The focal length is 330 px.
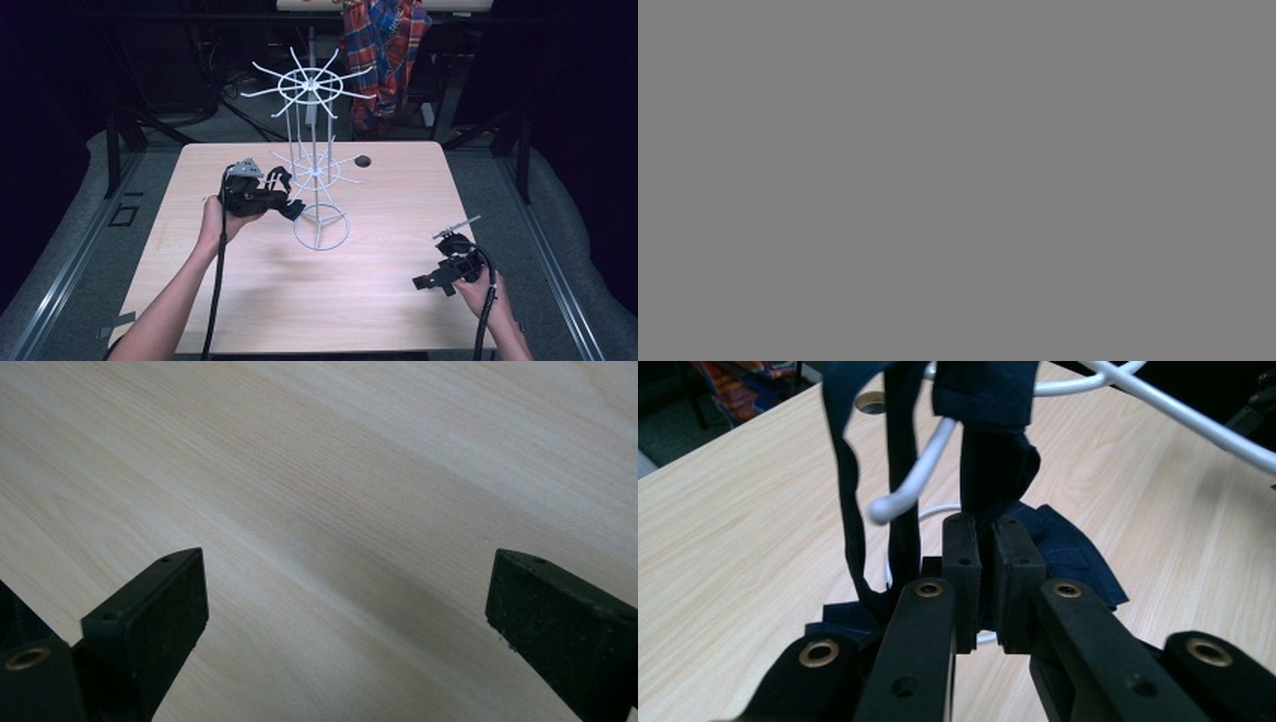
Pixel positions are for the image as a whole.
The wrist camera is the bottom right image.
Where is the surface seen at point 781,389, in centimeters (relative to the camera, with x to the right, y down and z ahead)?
(-45.2, -39.0, 83.4)

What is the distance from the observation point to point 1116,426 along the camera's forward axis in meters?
0.423

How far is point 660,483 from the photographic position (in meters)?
0.313

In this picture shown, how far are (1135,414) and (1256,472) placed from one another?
15.7 cm

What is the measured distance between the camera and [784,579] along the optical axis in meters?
0.268

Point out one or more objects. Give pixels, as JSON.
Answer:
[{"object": "dark navy cloth", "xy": [992, 458]}]

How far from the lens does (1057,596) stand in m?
0.074

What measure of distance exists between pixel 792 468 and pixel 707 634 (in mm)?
174

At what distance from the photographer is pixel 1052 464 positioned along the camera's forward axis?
373 millimetres

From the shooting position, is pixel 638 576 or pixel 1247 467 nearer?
pixel 638 576

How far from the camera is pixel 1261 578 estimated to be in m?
0.305

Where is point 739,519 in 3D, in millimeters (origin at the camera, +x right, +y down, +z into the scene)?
(-199, -20, 297)

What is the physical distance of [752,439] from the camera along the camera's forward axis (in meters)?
0.355

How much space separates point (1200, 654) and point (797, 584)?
0.892ft

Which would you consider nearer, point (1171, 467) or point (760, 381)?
point (1171, 467)

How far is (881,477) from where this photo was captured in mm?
339

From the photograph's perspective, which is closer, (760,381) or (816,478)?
(816,478)

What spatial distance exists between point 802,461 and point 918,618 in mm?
332
